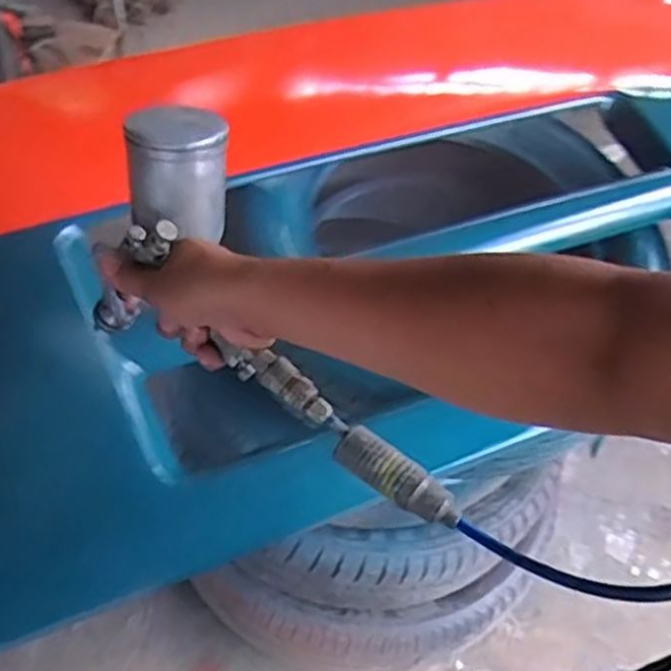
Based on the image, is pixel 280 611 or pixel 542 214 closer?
pixel 542 214

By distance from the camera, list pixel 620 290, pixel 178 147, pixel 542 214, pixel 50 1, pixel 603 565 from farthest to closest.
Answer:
pixel 50 1
pixel 603 565
pixel 542 214
pixel 178 147
pixel 620 290

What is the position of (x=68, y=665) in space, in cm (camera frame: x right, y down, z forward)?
(-43.3, 53.5, 126.2)

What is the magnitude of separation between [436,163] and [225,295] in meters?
0.67

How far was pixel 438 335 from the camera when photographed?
0.43 m

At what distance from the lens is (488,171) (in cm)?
108.8

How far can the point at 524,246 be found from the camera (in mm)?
925

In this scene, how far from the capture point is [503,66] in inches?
71.07

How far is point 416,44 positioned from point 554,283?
58.85 inches

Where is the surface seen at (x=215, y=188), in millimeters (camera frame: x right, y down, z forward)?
(-93, -114, 601)

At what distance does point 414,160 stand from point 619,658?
2.917 ft

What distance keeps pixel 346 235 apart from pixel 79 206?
62.5cm

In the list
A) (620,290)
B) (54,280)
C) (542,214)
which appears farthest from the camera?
(542,214)

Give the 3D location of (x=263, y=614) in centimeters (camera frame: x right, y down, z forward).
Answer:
(-10.6, 41.0, 114.8)

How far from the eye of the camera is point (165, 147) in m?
0.57

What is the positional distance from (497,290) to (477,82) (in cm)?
154.4

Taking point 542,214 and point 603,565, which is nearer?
point 542,214

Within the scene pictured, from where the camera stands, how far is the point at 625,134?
42.25 inches

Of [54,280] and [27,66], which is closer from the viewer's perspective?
[54,280]

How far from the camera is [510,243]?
3.023 feet

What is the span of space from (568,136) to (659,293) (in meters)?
0.76

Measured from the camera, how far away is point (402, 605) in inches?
43.82

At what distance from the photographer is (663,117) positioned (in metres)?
1.62
